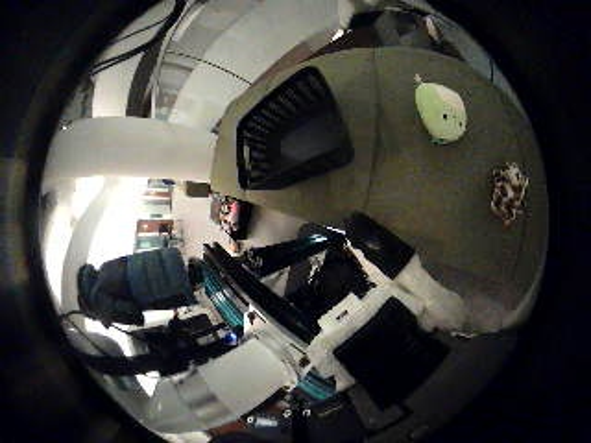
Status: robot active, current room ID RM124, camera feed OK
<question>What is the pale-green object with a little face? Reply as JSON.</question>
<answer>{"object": "plush toy"}</answer>
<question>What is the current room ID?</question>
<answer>The current room ID is RM124.</answer>
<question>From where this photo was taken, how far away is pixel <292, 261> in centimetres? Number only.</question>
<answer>34.0</answer>
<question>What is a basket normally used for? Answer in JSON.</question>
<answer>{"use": "holding or carrying things"}</answer>
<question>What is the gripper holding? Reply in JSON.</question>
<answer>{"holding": null}</answer>
